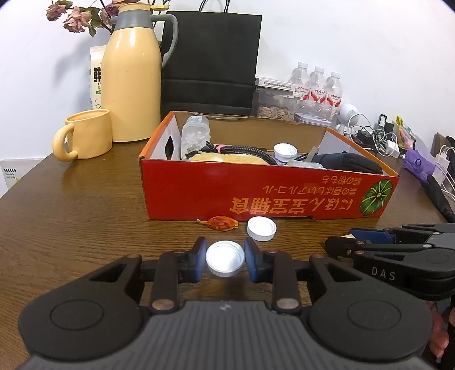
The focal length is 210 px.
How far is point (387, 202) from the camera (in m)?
0.244
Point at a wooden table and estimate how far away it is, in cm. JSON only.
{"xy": [71, 216], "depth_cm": 20.3}
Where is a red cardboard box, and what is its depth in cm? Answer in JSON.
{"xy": [256, 196], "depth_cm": 21.0}
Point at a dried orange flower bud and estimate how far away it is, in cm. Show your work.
Pixel: (219, 223)
Edges: (200, 223), (238, 223)
Apparent size = 238 − 200 = 38 px
Physical size ≈ 3.9 cm
Distance from the camera = focal length × physical size ÷ apparent size = 210 × 3.9 ÷ 38 = 21.6 cm
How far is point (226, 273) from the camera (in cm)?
13.3
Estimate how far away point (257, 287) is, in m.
0.160
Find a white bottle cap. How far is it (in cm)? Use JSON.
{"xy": [225, 258], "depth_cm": 14.0}
